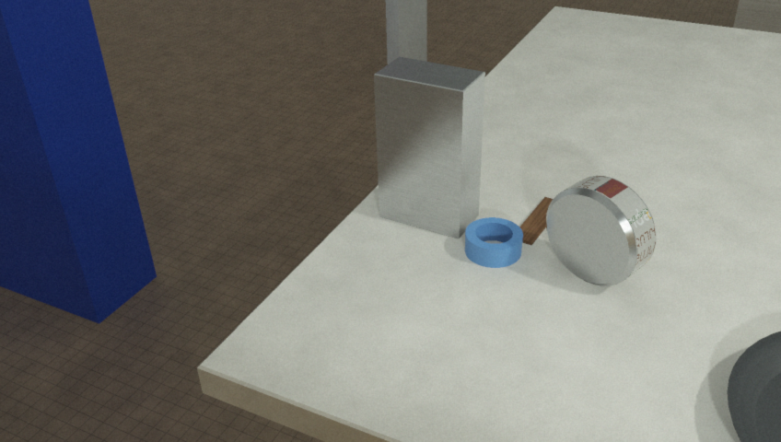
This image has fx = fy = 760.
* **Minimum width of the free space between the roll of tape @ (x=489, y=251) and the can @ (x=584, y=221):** 0.022 meters
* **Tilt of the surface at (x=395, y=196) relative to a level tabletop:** 90°
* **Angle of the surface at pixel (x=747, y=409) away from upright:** 56°
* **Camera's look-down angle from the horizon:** 33°
